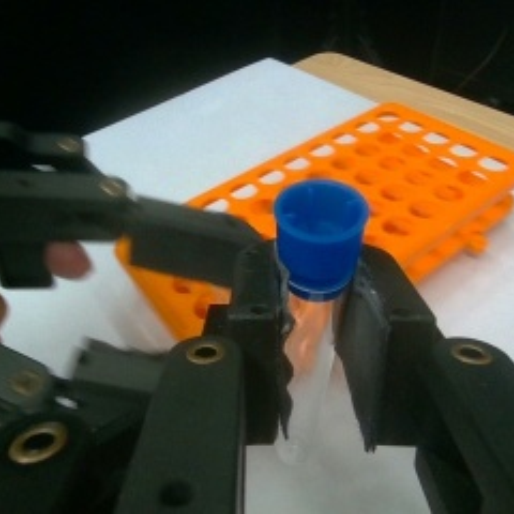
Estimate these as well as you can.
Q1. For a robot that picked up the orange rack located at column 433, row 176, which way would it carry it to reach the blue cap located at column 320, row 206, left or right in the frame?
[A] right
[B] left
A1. B

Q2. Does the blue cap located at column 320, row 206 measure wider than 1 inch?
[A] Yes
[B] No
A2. B

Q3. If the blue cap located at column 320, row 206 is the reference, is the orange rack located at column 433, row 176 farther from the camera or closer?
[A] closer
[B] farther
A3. B

